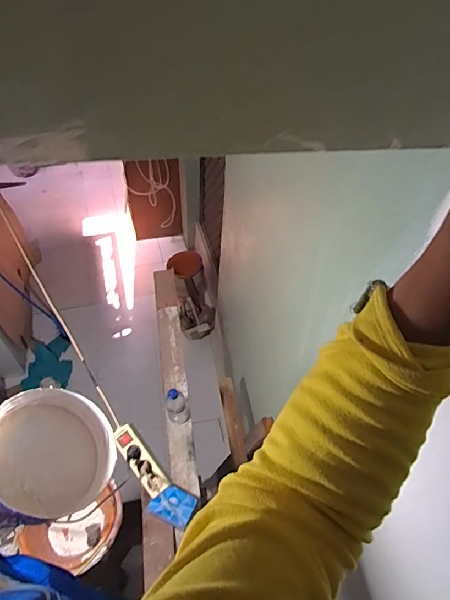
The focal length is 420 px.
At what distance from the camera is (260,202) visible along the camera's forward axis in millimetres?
2697

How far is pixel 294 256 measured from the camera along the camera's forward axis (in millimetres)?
2564

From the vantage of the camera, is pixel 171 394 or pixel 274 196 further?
pixel 274 196

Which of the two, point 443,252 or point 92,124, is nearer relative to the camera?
point 443,252

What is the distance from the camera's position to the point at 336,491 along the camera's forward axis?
277mm

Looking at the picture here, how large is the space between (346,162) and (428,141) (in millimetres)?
2212

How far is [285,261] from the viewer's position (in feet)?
8.515

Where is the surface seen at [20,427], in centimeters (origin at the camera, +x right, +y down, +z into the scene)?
(-31.7, 19.8, 65.3)

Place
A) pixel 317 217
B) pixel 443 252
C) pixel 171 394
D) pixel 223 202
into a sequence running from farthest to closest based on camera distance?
pixel 223 202 > pixel 317 217 > pixel 171 394 > pixel 443 252

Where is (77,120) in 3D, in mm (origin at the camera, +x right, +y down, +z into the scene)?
(-101, -123, 289)

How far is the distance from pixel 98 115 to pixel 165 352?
143.6 centimetres

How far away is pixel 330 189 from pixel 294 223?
292 mm

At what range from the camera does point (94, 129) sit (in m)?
0.296

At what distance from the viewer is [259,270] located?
271.8 cm

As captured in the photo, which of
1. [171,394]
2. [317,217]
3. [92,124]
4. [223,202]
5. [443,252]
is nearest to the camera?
[443,252]

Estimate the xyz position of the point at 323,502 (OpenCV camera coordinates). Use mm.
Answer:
(65, 134, 280)

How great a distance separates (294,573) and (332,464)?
2.73 inches

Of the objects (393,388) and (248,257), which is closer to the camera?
(393,388)

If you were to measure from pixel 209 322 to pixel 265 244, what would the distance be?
0.637 m

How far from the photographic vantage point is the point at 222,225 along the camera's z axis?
2825mm

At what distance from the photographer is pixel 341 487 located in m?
0.276

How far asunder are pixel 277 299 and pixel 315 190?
68.9cm

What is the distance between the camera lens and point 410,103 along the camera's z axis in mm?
315
